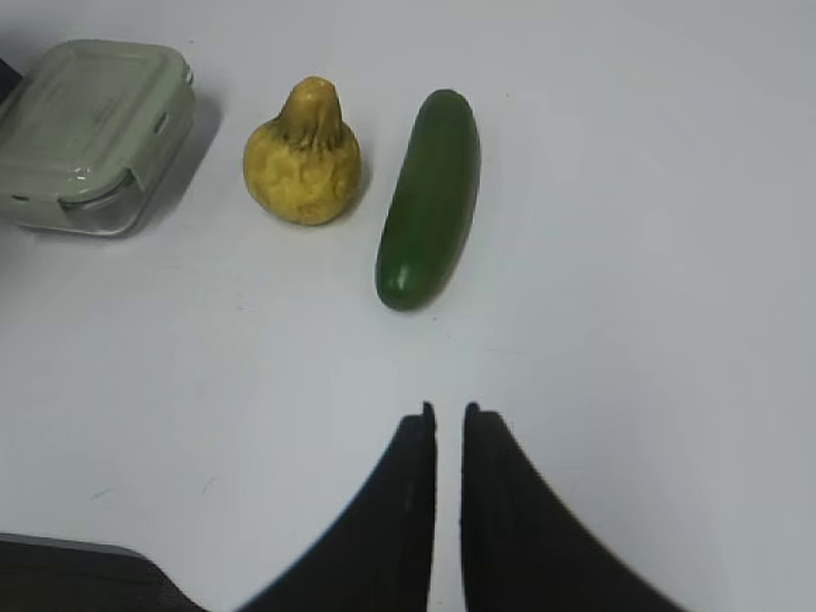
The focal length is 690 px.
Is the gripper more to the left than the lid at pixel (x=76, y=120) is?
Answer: no
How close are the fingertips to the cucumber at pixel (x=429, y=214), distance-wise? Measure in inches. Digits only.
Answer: 11.5
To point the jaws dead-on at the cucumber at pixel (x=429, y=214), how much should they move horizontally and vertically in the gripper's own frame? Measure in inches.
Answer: left by 0.2; down by 1.6
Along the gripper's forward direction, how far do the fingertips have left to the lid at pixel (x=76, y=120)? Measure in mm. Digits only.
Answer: 334
